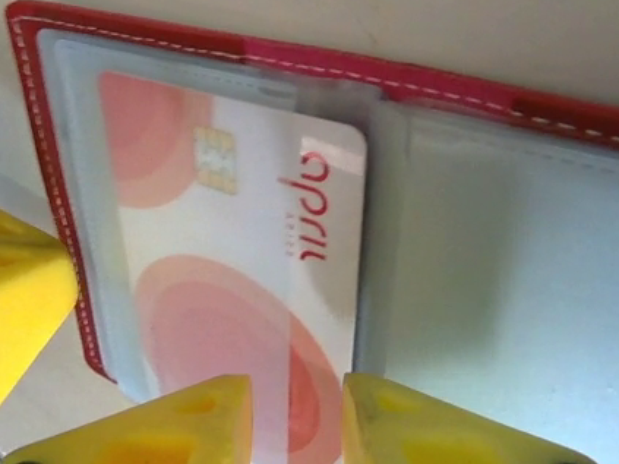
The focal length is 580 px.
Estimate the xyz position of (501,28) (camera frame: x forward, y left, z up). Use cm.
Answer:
(7.1, -2.4, 2.5)

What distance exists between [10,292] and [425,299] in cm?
8.0

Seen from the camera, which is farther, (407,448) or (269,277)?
(269,277)

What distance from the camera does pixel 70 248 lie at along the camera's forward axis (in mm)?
141

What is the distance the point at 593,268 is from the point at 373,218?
32mm

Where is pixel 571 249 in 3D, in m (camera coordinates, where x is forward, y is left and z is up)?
(0.079, -0.035, -0.002)

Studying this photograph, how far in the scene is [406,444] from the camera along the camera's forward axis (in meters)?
0.071

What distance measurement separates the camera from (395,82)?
0.265 feet

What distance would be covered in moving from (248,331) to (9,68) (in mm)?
85

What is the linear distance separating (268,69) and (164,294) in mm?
61

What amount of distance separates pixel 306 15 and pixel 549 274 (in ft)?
0.169

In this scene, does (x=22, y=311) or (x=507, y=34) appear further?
(x=22, y=311)

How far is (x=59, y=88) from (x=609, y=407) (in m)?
0.115

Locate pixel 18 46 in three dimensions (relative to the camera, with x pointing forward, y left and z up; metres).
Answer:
(0.119, 0.063, 0.040)

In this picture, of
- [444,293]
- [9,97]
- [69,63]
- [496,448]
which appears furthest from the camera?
[9,97]

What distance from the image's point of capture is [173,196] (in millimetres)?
113

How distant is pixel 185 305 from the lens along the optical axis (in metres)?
0.126

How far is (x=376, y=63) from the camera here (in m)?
0.081

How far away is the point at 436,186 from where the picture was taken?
8.6cm

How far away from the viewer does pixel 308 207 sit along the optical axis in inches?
3.81

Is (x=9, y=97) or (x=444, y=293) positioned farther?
(x=9, y=97)

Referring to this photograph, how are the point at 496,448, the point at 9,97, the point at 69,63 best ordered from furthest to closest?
the point at 9,97 > the point at 69,63 > the point at 496,448

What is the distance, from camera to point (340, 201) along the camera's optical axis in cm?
9.3
